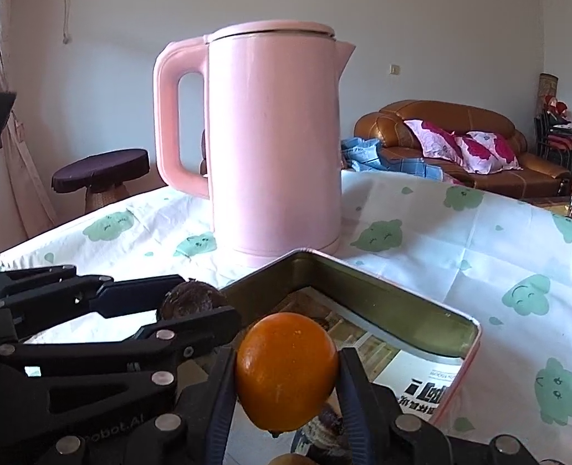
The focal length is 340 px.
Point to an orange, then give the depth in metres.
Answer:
[286, 379], 0.096 metres

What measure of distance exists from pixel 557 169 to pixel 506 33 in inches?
65.31

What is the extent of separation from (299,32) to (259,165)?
12.3cm

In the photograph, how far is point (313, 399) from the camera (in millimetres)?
97

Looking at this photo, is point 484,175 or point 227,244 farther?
point 484,175

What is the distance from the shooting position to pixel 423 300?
201 millimetres

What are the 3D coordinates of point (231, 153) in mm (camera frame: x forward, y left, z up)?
(303, 49, 72)

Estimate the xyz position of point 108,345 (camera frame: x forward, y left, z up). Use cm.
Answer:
(10.1, 6.1, -3.7)

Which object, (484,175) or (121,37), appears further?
(484,175)

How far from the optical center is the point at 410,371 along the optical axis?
19.8 cm

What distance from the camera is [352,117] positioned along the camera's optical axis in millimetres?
2620

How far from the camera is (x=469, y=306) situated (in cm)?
26.1

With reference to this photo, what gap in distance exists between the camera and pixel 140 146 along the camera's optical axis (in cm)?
214.6

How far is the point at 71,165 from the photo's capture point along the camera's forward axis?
5.984ft

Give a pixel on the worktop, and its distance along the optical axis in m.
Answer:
[530,242], 0.295 m

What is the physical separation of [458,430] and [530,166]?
3453 mm

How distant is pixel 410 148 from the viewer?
2275 mm

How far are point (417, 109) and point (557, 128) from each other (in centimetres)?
200.0

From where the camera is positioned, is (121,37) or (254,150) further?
(121,37)

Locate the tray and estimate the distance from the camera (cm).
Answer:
(391, 301), 22.1 cm
